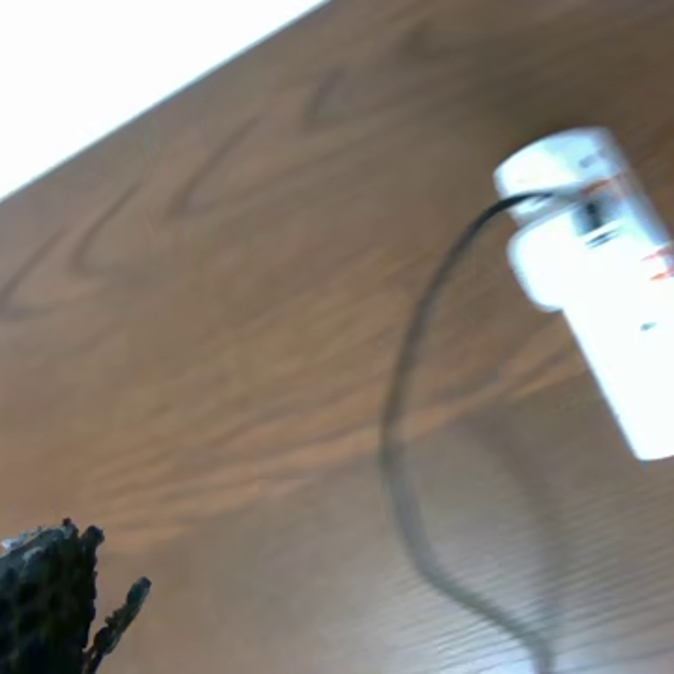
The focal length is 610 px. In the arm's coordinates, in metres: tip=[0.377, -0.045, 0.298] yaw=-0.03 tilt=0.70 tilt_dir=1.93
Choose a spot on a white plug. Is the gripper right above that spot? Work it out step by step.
White plug: at (600, 268)
Going straight down, the gripper lands at: (524, 491)
Offset right in the picture ≈ 0.050 m
Offset up in the picture ≈ 0.124 m
Picture right, in the arm's axes = (cos(yaw), sin(yaw)) = (cos(-0.03), sin(-0.03)) = (1.000, -0.030)
Picture up, in the arm's axes = (-sin(yaw), cos(yaw)) = (0.030, 1.000)
Move = offset right × picture right + offset up × picture up = 0.050 × (1.000, -0.030) + 0.124 × (0.030, 1.000) = (0.054, 0.122) m
Target = tip + move = (0.377, -0.045) + (0.054, 0.122) = (0.431, 0.077) m
Length of the move = √(0.054² + 0.122²) = 0.133 m
Lined up (within 0.02 m)? 0.133 ≥ 0.02, so no
